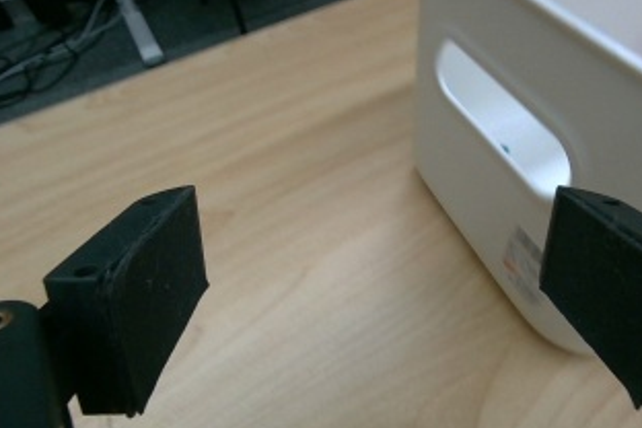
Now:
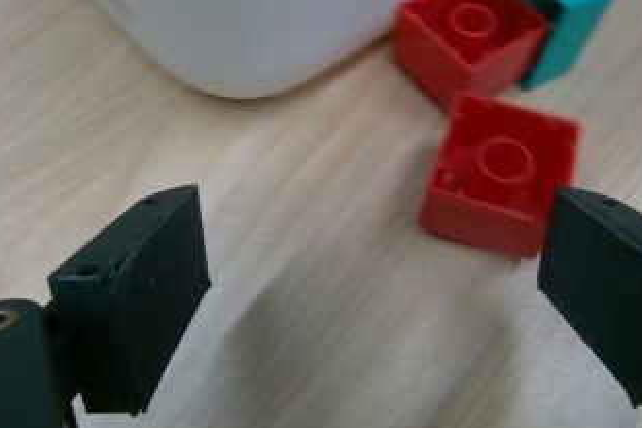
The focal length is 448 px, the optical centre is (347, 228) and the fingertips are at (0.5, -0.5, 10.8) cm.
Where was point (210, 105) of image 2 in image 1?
[538, 342]
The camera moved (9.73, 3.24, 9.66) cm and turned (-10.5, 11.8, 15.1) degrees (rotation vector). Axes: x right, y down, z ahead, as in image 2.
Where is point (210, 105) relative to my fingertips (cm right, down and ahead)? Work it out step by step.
Same point in image 1: (538, 342)
Lens distortion: small
Corrected for the turn = (538, 342) rotated by (10.5, -11.8, -15.1) degrees = (445, 216)
Parallax in x = 445 - 210 = 235 px
Pixels from centre = 445 - 347 = 98 px
Depth = (focal length × move right - pixels from centre × move ahead) / parallax = (448 × 9.73 - 98 × 9.66) / 235 = (4359.04 - 946.68) / 235 = 3412.36 / 235 = 14.5 cm
Right of the camera = (x - centre x) × depth / focal length = (210 - 347) × 14.5 / 448 = -4.4 cm
Down from the camera = (y - centre y) × depth / focal length = (105 - 228) × 14.5 / 448 = -4.0 cm
Offset = (right, down, depth) - fingertips = (-4.4, -4.0, 14.5) - (0.5, -0.5, 10.8) = (-4.9, -3.5, 3.7) cm
If I closed now, would that point be between the fingertips? no
